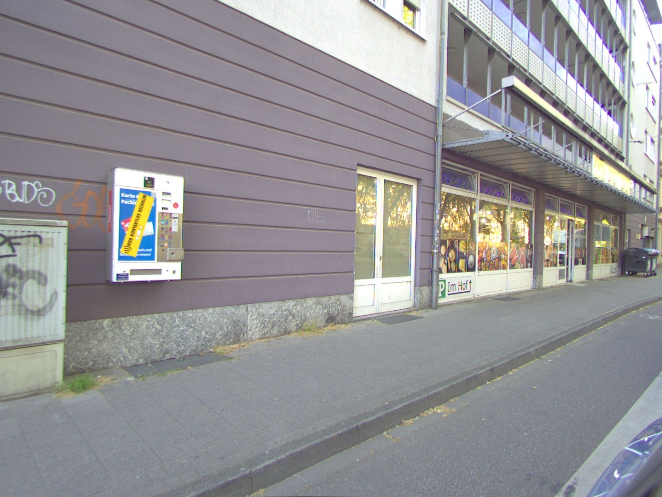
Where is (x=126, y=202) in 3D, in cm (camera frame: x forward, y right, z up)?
(375, -192, 42)

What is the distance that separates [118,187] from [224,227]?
4.46 feet

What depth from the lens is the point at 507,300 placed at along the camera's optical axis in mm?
9922

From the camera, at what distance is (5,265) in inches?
120

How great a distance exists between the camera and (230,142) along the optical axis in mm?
4846

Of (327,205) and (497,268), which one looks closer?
(327,205)

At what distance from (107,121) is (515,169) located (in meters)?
10.0

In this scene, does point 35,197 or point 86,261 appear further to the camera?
point 86,261

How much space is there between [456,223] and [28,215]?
2756 centimetres

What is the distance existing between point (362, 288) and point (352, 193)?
1566 mm

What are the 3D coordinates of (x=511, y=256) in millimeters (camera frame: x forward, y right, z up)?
(11507, 4900, -198)

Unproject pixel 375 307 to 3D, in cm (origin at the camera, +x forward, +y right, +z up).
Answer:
(719, 77, -99)

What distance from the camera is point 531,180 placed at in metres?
12.3

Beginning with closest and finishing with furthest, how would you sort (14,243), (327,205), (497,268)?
(14,243) → (327,205) → (497,268)

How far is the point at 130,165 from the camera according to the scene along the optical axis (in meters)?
3.99

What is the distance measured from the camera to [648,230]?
28635 mm

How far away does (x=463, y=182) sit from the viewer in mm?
11208

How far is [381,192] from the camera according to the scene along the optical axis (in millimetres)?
7213

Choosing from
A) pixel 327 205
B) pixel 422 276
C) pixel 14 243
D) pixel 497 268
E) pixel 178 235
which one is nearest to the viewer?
pixel 14 243

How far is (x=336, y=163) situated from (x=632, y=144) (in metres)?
22.9

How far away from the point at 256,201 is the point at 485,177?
7.66 metres

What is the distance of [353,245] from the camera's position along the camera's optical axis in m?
6.54

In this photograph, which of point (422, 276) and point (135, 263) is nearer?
point (135, 263)
